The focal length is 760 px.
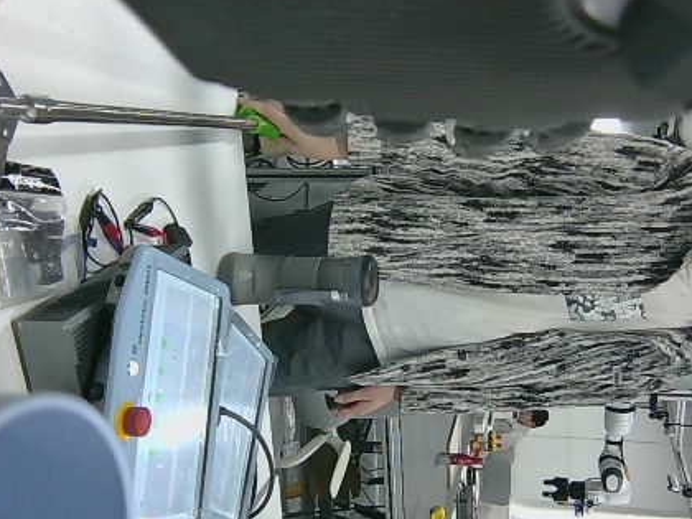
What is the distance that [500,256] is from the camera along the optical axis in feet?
3.813

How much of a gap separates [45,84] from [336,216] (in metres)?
0.538

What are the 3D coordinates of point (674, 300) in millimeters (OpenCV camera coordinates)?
(488, 61, 1098)

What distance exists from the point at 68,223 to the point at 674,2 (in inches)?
31.46

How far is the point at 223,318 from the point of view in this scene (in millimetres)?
920

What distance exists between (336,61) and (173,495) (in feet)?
2.695

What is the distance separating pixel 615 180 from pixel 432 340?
0.376 m

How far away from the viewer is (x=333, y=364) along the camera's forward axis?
1244 millimetres

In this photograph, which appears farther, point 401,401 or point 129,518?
point 401,401

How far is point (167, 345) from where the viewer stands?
2.688 ft

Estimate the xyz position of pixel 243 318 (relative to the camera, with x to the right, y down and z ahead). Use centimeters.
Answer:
(-13.6, 8.0, 102.5)

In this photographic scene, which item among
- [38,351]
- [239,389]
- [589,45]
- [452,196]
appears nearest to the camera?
[589,45]

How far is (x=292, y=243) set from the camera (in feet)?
4.164

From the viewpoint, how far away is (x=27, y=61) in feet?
2.508

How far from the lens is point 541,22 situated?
0.267ft

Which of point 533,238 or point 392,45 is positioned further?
point 533,238

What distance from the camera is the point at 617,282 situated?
1124mm

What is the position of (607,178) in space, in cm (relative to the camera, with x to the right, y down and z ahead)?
(40.2, -12.5, 115.5)

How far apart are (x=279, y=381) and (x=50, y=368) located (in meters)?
0.570

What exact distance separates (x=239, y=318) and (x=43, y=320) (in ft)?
1.041

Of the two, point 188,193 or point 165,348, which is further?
point 188,193

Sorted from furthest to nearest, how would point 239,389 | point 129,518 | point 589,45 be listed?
point 239,389, point 129,518, point 589,45

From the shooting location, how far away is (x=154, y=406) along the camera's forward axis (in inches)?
31.29
